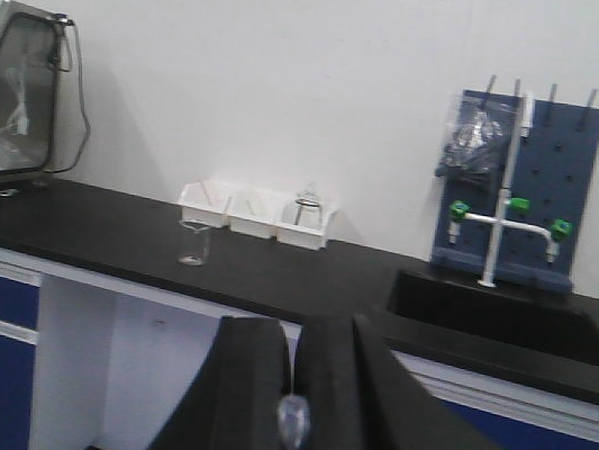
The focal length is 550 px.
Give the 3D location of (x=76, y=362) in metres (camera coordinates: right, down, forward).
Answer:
(-0.590, 0.366, 1.481)

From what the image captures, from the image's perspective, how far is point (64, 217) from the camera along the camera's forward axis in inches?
59.41

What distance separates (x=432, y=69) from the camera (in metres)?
1.67

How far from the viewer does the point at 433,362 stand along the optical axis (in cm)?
106.9

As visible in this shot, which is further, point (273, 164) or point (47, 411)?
point (273, 164)

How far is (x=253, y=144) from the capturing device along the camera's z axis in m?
1.82

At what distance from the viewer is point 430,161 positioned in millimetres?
1707

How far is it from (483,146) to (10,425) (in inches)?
57.04

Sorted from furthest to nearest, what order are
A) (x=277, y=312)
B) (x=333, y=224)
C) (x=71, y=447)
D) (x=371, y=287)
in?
(x=333, y=224)
(x=71, y=447)
(x=371, y=287)
(x=277, y=312)

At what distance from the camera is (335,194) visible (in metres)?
1.79

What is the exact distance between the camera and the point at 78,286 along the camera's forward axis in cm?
142.3

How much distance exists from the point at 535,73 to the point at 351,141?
1.855ft

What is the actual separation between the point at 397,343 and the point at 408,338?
0.114ft

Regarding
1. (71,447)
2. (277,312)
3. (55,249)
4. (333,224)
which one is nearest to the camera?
(277,312)

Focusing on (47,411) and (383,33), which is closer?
(47,411)

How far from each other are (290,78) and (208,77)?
11.01 inches

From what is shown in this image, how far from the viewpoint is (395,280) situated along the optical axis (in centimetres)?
146.6

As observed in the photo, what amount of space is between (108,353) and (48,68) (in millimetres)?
922

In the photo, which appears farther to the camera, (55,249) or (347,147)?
(347,147)

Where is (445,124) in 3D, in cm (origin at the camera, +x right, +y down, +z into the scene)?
(44.2, -30.5, 168.2)

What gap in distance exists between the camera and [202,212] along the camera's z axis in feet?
5.51

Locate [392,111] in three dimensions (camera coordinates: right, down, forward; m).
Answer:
(0.288, -0.349, 1.709)

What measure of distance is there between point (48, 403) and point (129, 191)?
2.592 feet
